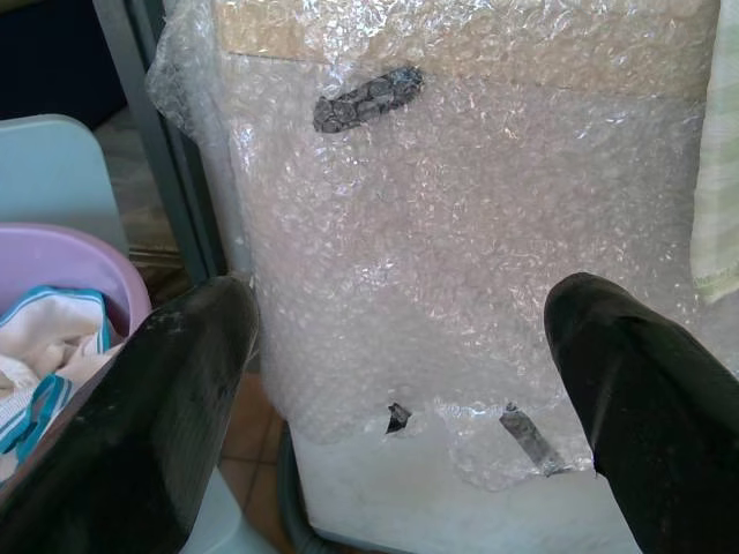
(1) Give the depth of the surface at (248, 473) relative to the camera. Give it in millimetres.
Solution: 853mm
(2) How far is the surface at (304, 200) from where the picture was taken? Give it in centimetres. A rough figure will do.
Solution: 25cm
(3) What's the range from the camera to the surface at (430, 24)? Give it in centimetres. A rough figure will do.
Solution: 20cm
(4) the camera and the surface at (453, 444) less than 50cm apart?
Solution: yes
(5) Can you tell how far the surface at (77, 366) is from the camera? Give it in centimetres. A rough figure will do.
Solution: 37cm
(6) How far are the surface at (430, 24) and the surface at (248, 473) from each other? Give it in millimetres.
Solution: 845mm
